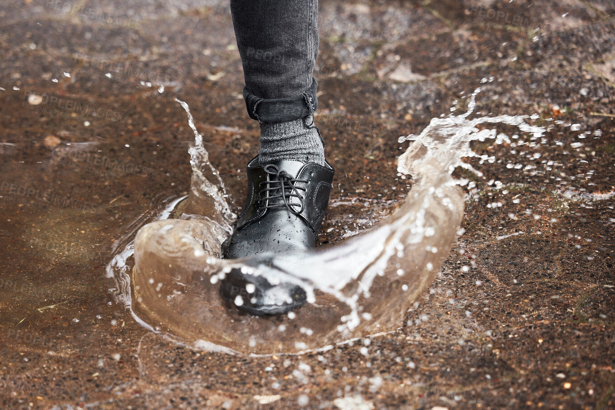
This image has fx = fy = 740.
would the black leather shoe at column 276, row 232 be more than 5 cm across yep
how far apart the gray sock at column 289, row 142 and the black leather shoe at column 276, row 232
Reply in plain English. Estimated: 12.2 cm.
